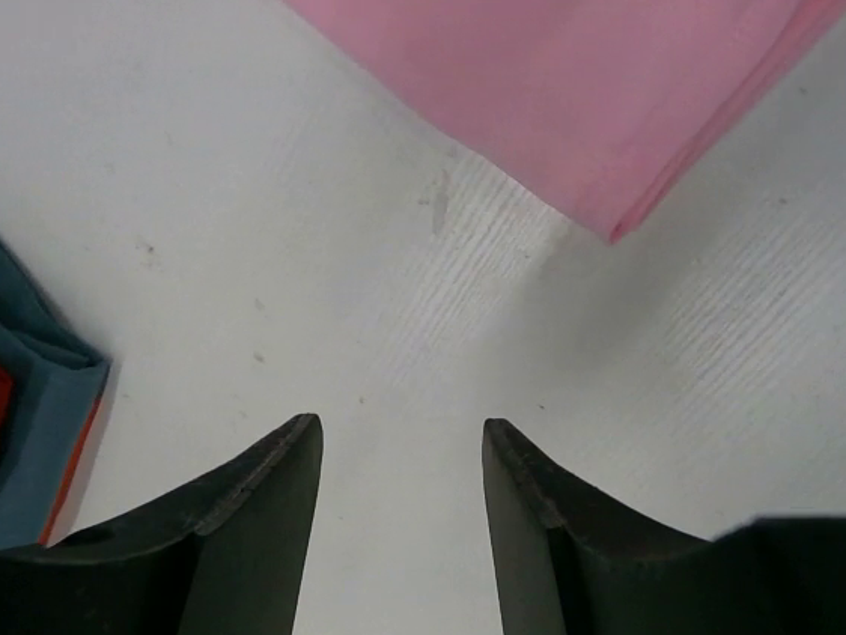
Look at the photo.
Q: Is the pink cloth at (595, 95) inside 4 inches of the manipulator's finger tips? True or false?
A: false
